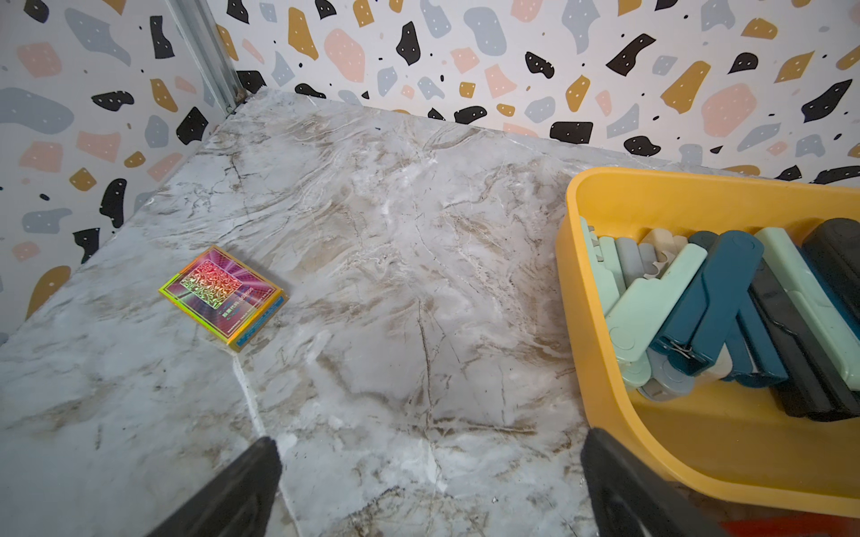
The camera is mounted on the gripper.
With respect to the gripper, is the shallow yellow plastic storage box at (600, 352) located on the left or on the right?
[A] left
[B] right
-> B
